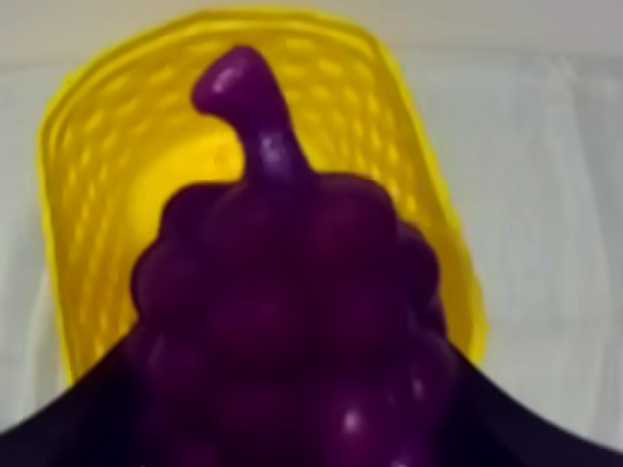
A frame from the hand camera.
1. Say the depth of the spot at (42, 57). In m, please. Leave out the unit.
0.366
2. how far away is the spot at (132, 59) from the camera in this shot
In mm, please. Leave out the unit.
269
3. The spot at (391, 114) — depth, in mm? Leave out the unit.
293
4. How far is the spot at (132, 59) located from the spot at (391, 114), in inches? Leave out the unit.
5.3
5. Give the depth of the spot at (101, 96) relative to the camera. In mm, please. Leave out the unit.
273
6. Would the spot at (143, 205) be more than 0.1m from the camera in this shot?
Yep.
